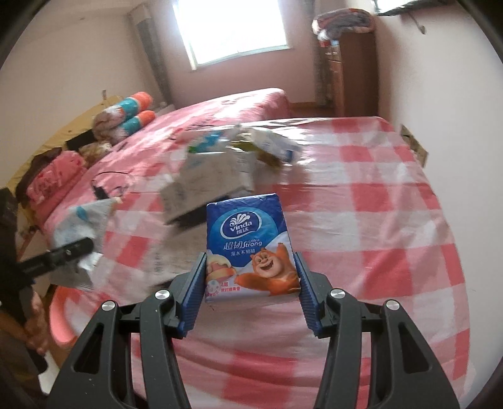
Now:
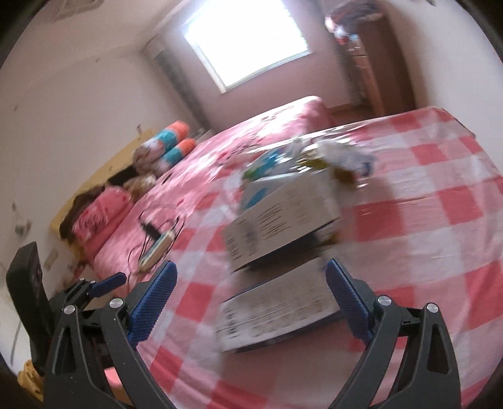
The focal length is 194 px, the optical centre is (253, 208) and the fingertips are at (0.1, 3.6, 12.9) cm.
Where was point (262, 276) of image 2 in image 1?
[186, 228]
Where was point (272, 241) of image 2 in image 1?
[196, 200]
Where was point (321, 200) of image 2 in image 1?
[236, 173]
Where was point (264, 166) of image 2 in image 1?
[206, 144]
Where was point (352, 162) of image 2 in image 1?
[278, 149]
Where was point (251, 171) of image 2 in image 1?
[194, 146]
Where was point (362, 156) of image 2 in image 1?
[289, 145]
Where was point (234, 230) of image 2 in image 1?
[169, 191]
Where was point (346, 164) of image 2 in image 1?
[271, 149]
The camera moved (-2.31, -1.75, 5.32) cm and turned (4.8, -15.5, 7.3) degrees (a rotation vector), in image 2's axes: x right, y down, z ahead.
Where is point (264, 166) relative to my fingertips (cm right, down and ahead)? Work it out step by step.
Same point in image 1: (206, 144)
Lens distortion: too large to triangulate
Depth by eye ≈ 29.6 cm
Right of the camera = (x - centre x) · depth / focal length = (264 - 253) · 29.6 / 194 = 1.7 cm
Down from the camera = (y - centre y) · depth / focal length = (166 - 208) · 29.6 / 194 = -6.4 cm
From the fingertips = (right, down, depth) - fingertips = (1.7, -6.4, 29.6) - (0.1, 3.6, 12.9) = (1.6, -10.0, 16.7) cm
Would the fingertips close on that exact spot? no
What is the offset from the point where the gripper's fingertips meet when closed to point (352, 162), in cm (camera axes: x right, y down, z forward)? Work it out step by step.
Same point in image 1: (278, 149)
Lens distortion: too large to triangulate
Depth by eye ≈ 20.8 cm
Right of the camera ≈ 12.0 cm
Down from the camera ≈ -5.5 cm
From the fingertips = (right, down, depth) - fingertips = (12.0, -5.5, 20.8) - (0.1, 3.6, 12.9) = (11.9, -9.1, 7.9) cm
Would the fingertips close on that exact spot? no
